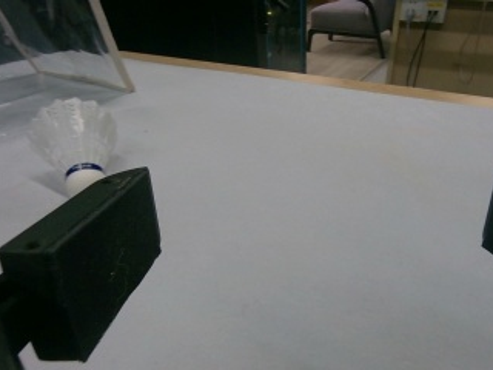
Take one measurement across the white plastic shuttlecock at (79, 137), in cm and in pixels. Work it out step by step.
Real span ≈ 5.6 cm
Edges: (49, 160), (109, 115)
Span in pixels = sqrt((109 - 49)^2 + (160 - 115)^2) = 75 px
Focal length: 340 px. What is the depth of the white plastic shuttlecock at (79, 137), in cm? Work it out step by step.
Distance from the camera = focal length * real span / span in pixels = 340 * 5.6 / 75 = 25.4 cm
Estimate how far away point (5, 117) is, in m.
0.38
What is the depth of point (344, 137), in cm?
32.0
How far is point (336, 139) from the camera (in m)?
0.32
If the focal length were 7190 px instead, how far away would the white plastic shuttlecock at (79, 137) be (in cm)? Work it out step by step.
Distance from the camera = focal length * real span / span in pixels = 7190 * 5.6 / 75 = 536.9 cm
